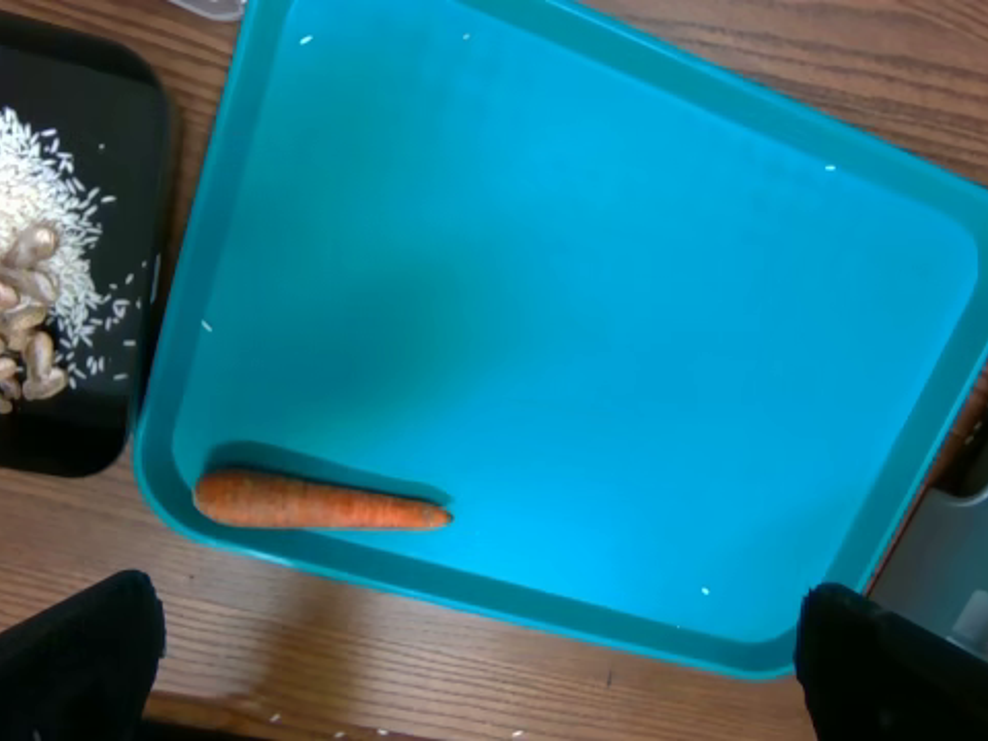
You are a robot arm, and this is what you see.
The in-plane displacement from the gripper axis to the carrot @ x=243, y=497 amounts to 4.6 inches to the left and 4.9 inches down.
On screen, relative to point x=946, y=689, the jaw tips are higher.
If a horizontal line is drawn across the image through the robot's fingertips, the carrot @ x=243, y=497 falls above it.
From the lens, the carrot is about 12.8 inches away.
